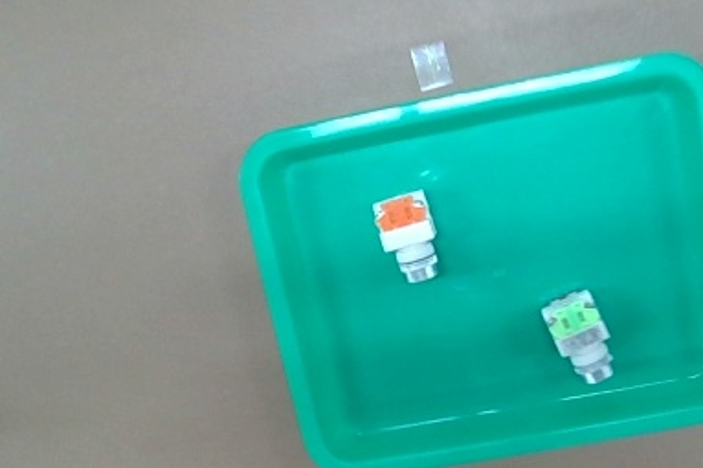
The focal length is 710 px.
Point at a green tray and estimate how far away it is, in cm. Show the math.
Position in the image: (294, 173)
Opposite edges: (470, 92), (541, 450)
Span in pixels = sqrt((541 - 470)^2 + (450 - 92)^2) = 365 px
Physical span ≈ 26.4 cm
Depth = focal length * physical span / span in pixels = 710 * 26.4 / 365 = 51.4 cm
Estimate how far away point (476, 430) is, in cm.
53.8
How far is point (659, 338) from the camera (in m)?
0.533
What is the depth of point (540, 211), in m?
0.518
